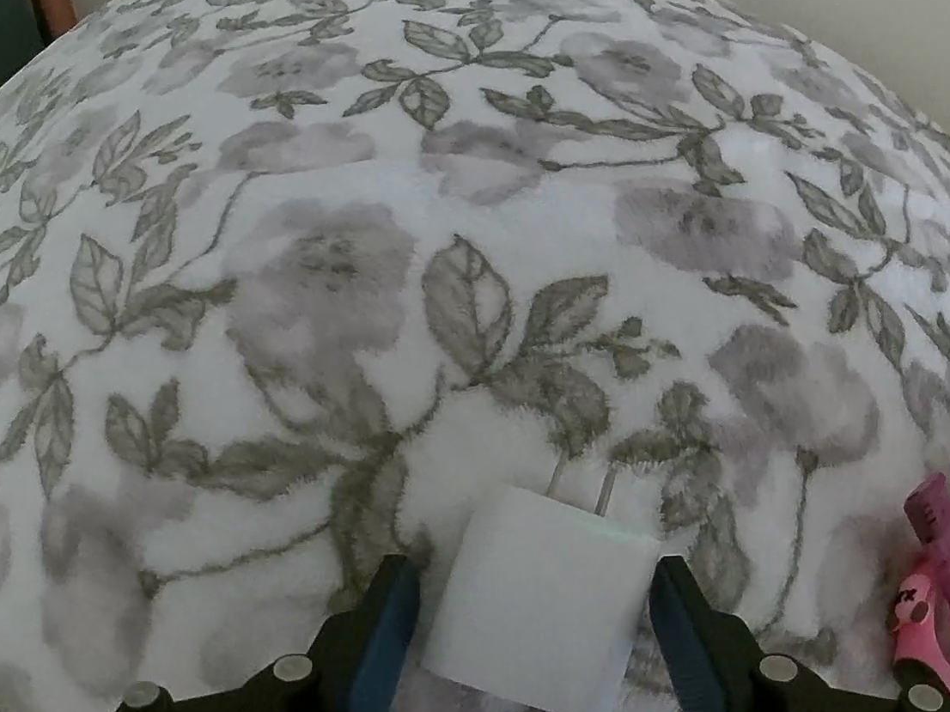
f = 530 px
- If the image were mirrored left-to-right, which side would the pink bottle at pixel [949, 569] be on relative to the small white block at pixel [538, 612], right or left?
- Left
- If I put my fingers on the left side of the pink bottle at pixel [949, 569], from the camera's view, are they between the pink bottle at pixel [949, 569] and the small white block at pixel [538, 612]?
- Yes
